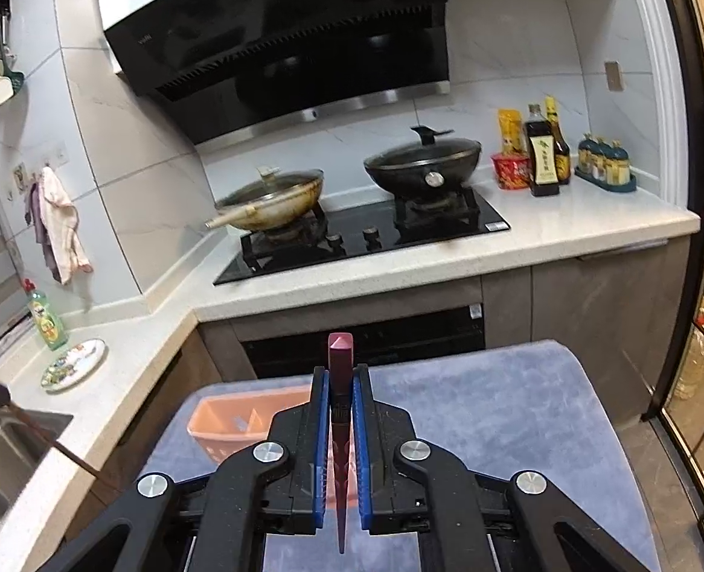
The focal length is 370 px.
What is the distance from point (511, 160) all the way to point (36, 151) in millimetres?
1367

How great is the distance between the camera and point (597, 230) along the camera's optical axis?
2.331 feet

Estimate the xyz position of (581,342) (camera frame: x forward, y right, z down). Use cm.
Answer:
(83.6, 59.9, 14.6)

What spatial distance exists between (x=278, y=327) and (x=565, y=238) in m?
0.686

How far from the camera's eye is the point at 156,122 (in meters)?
0.986

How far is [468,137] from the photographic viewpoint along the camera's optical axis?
1171mm

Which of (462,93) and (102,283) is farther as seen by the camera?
(462,93)

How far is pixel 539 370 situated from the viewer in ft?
1.609

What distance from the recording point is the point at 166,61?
2.597ft

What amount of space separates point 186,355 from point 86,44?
0.880 metres

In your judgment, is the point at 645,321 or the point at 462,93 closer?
the point at 645,321

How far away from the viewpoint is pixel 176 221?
1066mm

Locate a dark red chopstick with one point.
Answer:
(341, 461)

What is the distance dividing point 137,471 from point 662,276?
1285 mm

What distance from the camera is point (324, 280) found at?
0.804 meters

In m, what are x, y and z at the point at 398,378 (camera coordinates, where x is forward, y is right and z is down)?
(0.564, 0.072, 0.143)

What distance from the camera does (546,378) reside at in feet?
1.553

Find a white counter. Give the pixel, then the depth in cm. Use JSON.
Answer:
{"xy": [460, 268], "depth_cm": 75.4}

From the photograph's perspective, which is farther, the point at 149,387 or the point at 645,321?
the point at 645,321
